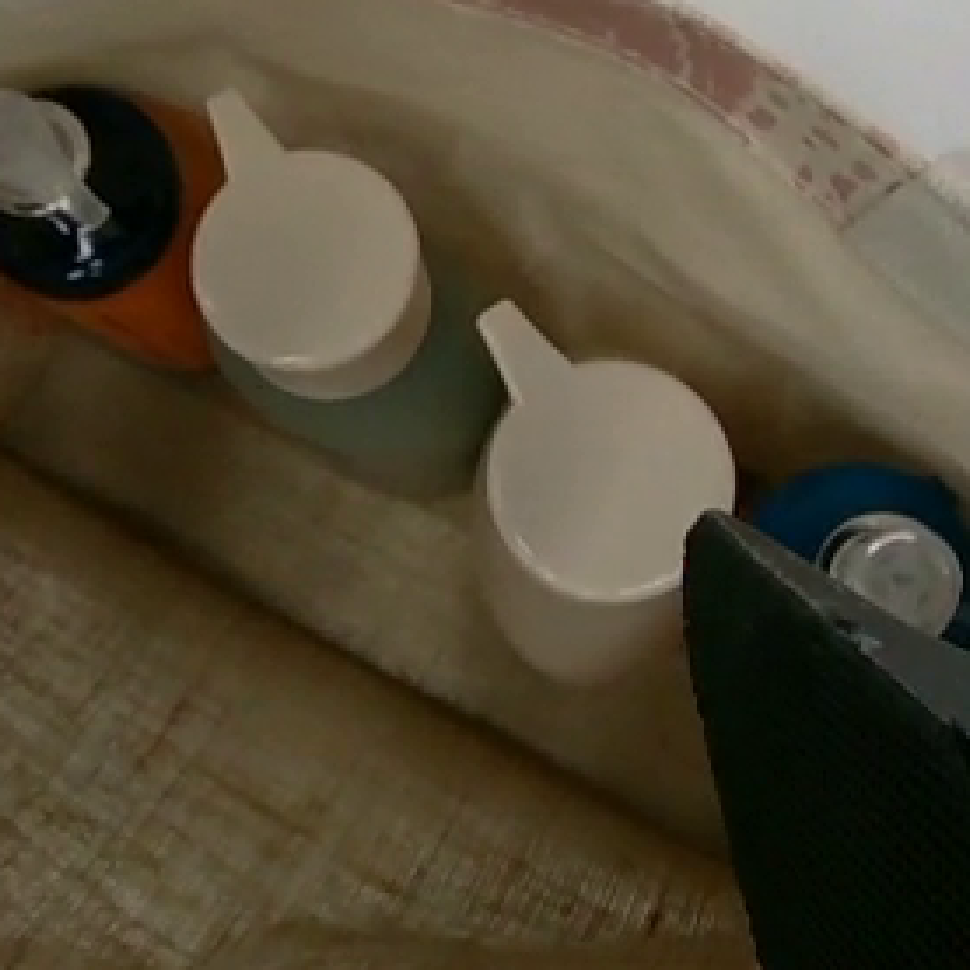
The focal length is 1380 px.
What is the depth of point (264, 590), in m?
0.456
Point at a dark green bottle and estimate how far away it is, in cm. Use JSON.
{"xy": [320, 285], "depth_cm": 28.5}
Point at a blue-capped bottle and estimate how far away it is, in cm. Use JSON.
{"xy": [870, 551], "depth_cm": 26.9}
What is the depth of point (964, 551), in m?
0.286
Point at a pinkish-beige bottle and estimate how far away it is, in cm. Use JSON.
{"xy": [600, 495], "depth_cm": 27.1}
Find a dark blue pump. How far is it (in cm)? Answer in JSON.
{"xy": [85, 215], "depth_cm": 33.4}
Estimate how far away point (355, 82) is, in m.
0.294
